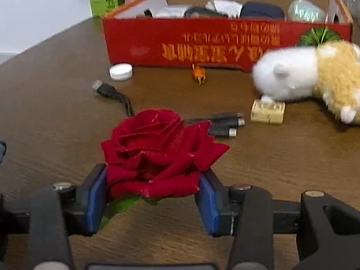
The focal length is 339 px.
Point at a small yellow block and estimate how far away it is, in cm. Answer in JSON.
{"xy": [268, 111], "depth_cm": 30.1}
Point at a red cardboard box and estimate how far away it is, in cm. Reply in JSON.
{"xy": [197, 45], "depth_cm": 41.9}
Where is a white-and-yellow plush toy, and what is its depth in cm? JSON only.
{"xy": [320, 77], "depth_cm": 29.9}
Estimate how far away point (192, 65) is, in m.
0.431
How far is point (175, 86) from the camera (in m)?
0.401
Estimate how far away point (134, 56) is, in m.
0.463
